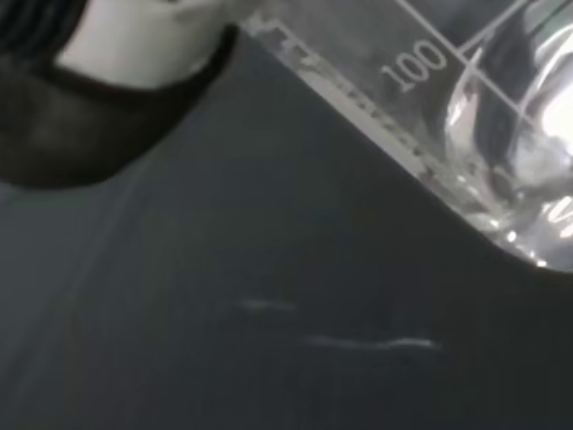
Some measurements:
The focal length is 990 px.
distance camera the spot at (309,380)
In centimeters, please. 36.8 cm
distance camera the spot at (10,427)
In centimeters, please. 47.7 cm
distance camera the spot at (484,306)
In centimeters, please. 34.1 cm
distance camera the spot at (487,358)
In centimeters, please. 32.2 cm
